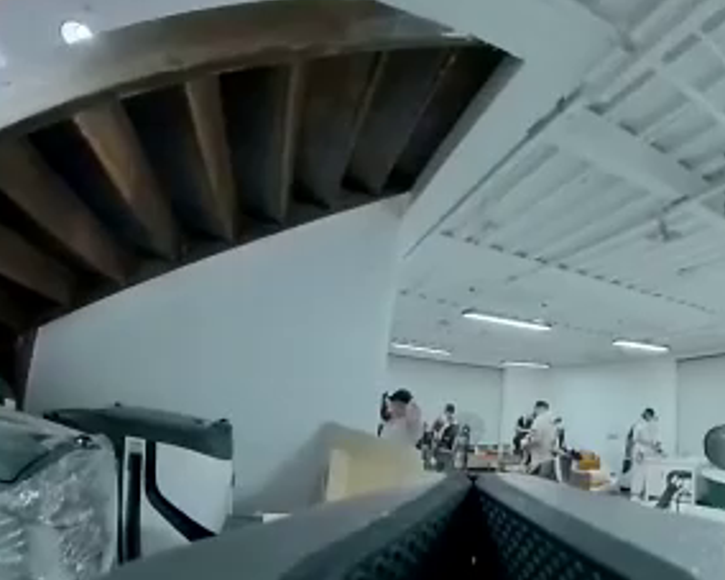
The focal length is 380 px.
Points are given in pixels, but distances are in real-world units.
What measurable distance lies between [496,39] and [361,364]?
5.523 feet

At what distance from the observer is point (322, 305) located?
2.125 meters

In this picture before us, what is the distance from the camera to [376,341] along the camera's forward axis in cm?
218.7

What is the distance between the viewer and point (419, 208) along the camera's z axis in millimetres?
2219

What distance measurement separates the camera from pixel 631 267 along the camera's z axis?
292.6 cm

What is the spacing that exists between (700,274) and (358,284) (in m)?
3.176

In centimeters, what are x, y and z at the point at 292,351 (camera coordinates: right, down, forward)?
(-36.9, 31.7, 204.2)

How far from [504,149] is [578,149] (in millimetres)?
343

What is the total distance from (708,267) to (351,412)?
326.2cm

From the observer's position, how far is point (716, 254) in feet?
7.582

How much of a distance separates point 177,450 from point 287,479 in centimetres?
75.7

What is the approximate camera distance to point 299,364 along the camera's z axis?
6.702 feet

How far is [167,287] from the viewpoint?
6.304ft

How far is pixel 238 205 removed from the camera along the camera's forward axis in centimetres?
188.6

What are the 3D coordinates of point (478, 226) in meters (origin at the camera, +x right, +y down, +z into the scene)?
(0.866, -0.491, 2.797)

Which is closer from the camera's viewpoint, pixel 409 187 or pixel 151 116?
pixel 151 116

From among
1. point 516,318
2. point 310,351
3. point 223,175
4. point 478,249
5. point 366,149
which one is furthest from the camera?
point 516,318

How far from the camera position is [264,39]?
0.879 m

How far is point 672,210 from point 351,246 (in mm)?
1828

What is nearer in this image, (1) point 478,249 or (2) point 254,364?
(2) point 254,364

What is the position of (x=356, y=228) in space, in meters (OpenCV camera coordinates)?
(-0.042, -0.353, 2.240)

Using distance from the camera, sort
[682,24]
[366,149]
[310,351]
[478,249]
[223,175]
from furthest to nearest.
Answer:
[478,249] > [310,351] > [366,149] > [223,175] > [682,24]

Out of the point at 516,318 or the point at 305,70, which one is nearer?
the point at 305,70
